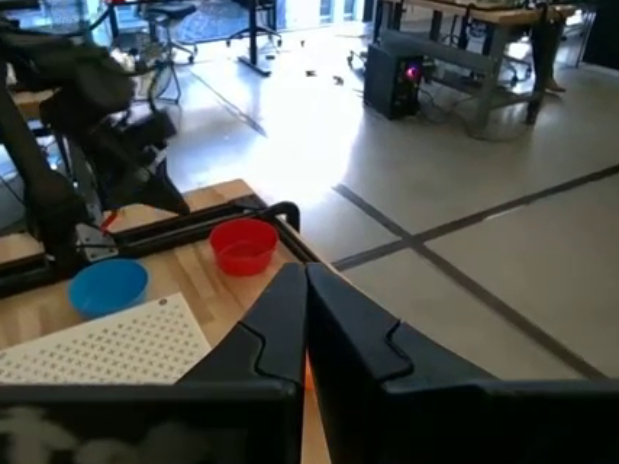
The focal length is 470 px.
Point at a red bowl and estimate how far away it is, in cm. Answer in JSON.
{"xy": [244, 238], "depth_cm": 85.4}
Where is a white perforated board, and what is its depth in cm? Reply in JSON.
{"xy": [136, 347], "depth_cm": 48.8}
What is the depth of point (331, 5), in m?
5.539
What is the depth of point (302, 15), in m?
5.501
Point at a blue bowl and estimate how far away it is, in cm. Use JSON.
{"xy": [107, 284], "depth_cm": 75.3}
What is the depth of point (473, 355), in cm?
169.8
